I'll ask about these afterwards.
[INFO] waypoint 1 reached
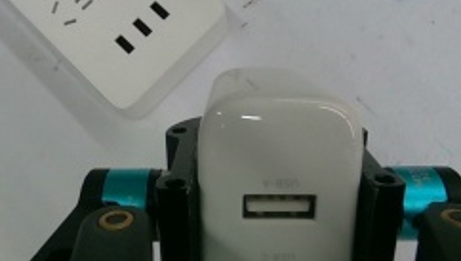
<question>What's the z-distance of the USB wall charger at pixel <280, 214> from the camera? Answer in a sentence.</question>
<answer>In camera coordinates, the USB wall charger at pixel <280, 214> has a depth of 8.1 cm.</answer>
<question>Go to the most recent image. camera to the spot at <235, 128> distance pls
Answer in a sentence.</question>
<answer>The spot at <235, 128> has a depth from the camera of 7.6 cm.</answer>
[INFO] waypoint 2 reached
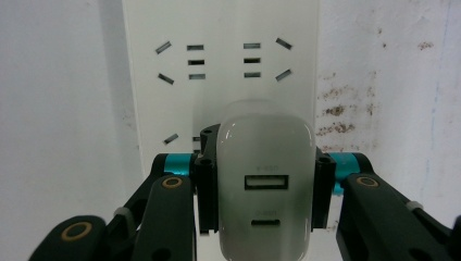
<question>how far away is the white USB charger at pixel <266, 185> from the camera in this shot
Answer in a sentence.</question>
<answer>Looking through the camera, the white USB charger at pixel <266, 185> is about 7.7 cm away.</answer>
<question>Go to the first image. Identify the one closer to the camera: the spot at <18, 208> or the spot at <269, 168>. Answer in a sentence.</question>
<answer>In the comparison between the spot at <18, 208> and the spot at <269, 168>, the closer to the camera is the spot at <269, 168>.</answer>
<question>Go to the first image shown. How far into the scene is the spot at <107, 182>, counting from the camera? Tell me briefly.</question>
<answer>The camera depth at the spot at <107, 182> is 8.5 cm.</answer>
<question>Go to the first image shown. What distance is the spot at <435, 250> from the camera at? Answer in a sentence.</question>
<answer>Along the camera's viewing axis, the spot at <435, 250> is 6.6 cm out.</answer>
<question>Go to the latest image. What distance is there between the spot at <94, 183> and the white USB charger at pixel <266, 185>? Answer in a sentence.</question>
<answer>From the spot at <94, 183> to the white USB charger at pixel <266, 185> it is 12.4 cm.</answer>
